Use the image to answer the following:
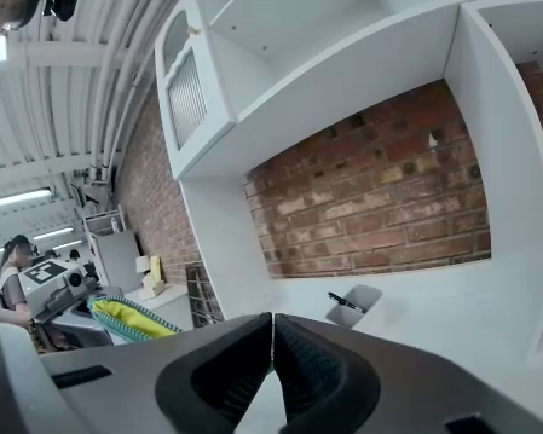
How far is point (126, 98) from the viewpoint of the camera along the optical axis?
54.46 inches

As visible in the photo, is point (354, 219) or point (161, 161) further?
point (161, 161)

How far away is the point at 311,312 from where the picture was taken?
1.806 ft

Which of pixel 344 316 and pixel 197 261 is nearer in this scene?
pixel 344 316

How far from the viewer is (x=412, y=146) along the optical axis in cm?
39.5

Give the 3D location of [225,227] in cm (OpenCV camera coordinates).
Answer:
(-15.4, 3.6, 60.2)

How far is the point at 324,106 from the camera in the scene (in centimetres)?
35.2

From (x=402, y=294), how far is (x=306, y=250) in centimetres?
34.9

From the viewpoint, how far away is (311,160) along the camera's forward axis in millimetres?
582

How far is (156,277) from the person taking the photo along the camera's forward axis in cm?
172.9

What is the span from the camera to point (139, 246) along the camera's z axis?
2.336m

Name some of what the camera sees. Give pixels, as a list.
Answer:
- pouch (131, 318)

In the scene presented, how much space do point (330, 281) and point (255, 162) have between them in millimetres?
453

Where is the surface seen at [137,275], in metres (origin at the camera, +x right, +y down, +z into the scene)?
(-1.852, 0.775, 2.115)

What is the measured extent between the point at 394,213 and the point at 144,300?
5.844ft

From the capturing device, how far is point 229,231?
60.9 centimetres

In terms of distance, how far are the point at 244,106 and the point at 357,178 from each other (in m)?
0.362

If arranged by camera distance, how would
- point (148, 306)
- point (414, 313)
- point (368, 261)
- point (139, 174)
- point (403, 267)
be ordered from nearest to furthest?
point (414, 313), point (403, 267), point (368, 261), point (148, 306), point (139, 174)
